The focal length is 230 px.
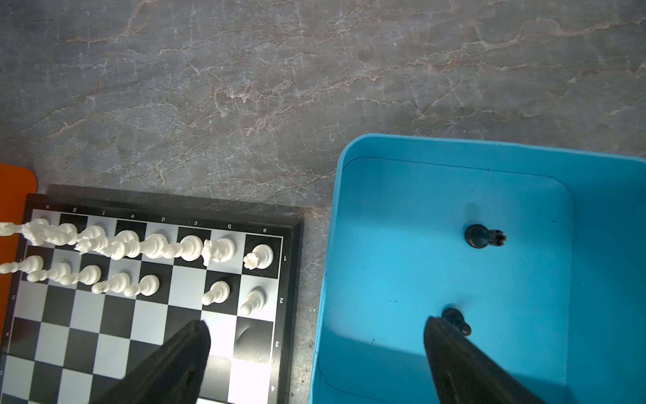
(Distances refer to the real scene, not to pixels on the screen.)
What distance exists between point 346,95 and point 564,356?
0.255m

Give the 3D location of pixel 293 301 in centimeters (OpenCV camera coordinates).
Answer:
(-1.8, 8.0, 19.2)

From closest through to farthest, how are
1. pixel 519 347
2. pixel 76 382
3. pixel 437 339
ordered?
pixel 437 339 < pixel 519 347 < pixel 76 382

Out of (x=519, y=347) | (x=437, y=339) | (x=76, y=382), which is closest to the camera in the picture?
(x=437, y=339)

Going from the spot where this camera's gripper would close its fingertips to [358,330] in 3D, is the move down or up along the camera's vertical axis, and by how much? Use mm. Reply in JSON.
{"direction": "down", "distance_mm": 50}

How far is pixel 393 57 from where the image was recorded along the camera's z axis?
0.206 meters

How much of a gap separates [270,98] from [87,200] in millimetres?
202

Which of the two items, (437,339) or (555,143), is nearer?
(437,339)

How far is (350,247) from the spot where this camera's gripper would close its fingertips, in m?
0.104

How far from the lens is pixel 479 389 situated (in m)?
0.064

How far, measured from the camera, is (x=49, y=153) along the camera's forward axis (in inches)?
9.62

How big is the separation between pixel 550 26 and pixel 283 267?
0.964 feet

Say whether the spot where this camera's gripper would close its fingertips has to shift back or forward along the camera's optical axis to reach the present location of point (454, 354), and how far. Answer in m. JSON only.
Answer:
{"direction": "back", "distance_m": 0.019}

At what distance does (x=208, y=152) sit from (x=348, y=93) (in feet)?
0.473

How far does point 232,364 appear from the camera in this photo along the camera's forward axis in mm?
183

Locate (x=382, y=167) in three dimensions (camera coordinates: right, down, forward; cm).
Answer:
(5.7, -2.6, 19.6)

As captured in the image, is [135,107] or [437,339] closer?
[437,339]

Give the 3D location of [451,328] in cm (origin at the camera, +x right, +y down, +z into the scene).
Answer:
(4.9, 4.4, 8.2)

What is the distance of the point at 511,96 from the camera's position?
190 millimetres

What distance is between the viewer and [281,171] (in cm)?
21.0

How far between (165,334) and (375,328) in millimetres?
177

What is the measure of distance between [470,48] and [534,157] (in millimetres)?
113

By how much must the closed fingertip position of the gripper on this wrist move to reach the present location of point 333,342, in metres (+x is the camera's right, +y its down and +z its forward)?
(0.016, 0.060, 0.093)

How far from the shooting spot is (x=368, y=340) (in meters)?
0.184

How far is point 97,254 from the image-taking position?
0.680 feet

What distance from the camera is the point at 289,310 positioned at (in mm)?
182

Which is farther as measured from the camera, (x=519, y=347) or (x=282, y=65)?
(x=282, y=65)
